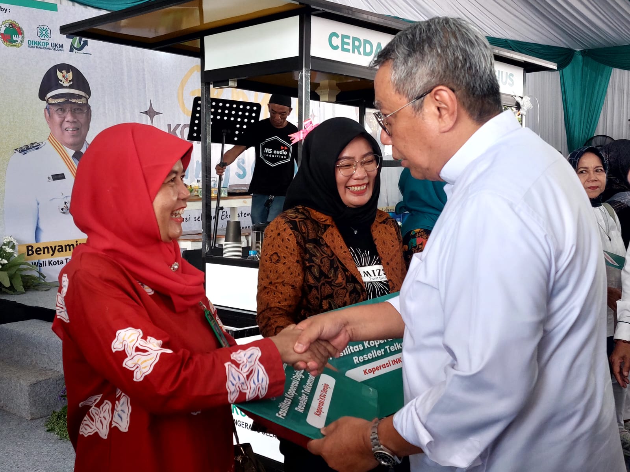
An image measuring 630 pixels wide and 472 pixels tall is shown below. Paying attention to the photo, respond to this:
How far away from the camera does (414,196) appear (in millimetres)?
3438

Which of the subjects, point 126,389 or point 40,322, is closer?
point 126,389

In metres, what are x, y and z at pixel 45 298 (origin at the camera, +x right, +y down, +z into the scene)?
(-2.61, 0.60, 5.58)

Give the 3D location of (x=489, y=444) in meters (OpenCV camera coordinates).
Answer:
(0.34, 0.41, 1.13)

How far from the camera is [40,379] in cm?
405

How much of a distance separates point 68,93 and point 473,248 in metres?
6.77

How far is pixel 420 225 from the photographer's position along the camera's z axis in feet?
10.8

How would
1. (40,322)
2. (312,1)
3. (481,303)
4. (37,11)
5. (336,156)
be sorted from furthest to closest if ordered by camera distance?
(37,11)
(40,322)
(312,1)
(336,156)
(481,303)

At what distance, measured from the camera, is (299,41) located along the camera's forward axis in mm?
3844

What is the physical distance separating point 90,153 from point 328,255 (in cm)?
99

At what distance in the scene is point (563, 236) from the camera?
42.2 inches

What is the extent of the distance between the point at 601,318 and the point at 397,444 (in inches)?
19.7

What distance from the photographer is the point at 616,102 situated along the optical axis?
11.5m

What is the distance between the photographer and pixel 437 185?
3.44 meters

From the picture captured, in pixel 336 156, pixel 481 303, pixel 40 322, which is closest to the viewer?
pixel 481 303

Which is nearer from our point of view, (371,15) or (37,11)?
(371,15)

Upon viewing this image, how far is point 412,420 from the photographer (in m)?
1.17

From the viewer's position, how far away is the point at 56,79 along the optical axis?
21.8 ft

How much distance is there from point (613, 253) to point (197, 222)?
20.8ft

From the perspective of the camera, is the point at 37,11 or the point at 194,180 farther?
the point at 194,180

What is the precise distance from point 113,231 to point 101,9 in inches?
249

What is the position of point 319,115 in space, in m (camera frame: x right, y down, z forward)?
(0.05, -1.26, 6.02)

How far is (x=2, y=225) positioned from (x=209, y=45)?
11.0ft
